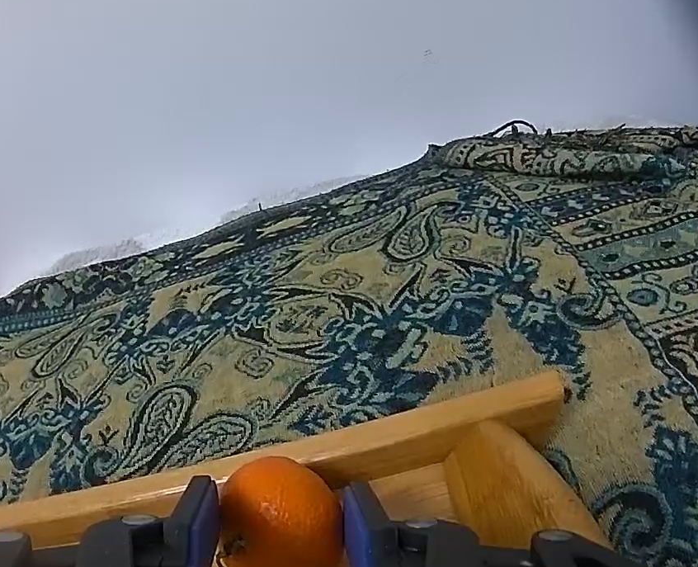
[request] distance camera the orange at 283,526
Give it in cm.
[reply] 13.1 cm
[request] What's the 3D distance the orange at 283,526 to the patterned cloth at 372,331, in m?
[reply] 0.152 m
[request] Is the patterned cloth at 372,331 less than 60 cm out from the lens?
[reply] yes
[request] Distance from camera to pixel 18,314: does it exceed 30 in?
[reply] no
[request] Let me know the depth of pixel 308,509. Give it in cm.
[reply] 13.4 cm
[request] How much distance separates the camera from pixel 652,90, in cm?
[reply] 49.5 cm
